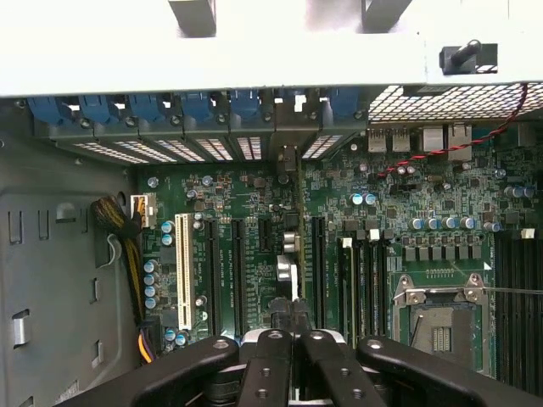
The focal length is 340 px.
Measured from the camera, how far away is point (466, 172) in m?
0.26

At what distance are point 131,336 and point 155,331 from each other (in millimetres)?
19

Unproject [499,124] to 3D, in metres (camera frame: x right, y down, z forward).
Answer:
(0.164, -0.060, 0.237)

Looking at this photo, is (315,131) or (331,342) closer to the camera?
(331,342)

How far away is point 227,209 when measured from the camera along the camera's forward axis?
25.9 centimetres

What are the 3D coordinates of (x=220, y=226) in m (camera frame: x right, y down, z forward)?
(-0.039, 0.015, 0.259)

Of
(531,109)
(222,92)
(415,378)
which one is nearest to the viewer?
(415,378)

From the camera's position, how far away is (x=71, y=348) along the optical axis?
0.575 ft

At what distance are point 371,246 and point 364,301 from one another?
0.04m

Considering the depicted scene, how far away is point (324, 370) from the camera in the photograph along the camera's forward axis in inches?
3.39

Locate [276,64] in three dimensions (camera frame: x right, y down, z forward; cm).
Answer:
(0.2, -4.7, 10.8)

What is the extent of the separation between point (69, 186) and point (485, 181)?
290mm

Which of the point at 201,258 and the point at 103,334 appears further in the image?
the point at 201,258

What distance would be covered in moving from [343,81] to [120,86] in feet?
0.24

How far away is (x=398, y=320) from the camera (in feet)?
0.85

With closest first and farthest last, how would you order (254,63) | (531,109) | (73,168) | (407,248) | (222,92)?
1. (254,63)
2. (222,92)
3. (73,168)
4. (531,109)
5. (407,248)

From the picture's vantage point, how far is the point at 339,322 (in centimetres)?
25.9

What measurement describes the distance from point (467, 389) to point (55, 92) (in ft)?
0.47

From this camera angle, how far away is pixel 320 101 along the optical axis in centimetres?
14.9

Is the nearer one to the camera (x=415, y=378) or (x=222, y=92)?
(x=415, y=378)

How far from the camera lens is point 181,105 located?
5.85 inches

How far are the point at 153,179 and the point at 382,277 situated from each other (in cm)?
19.2

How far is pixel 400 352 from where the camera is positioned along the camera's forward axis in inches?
3.81
